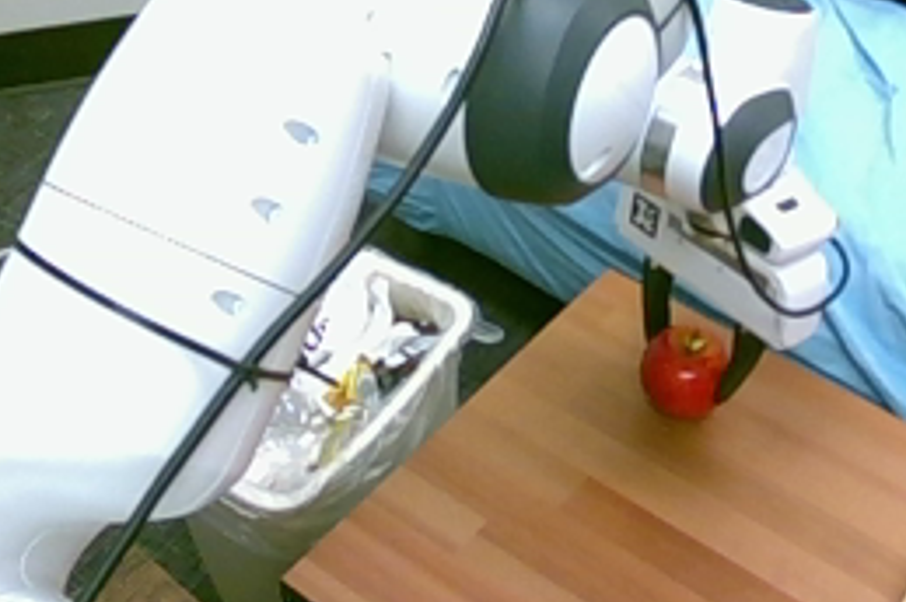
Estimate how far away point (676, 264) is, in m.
1.12
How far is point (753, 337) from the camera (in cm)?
108.7
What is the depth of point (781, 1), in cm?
95.0
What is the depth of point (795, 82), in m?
0.97
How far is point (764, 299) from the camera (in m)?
1.05
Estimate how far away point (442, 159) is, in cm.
57.2
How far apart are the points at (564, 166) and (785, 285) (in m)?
0.51
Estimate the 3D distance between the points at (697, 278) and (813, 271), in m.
0.11
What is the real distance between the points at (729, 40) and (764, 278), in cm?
19.6
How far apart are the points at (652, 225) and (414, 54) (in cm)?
60.8
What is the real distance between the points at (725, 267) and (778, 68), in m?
0.18
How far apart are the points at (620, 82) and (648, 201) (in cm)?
59.5
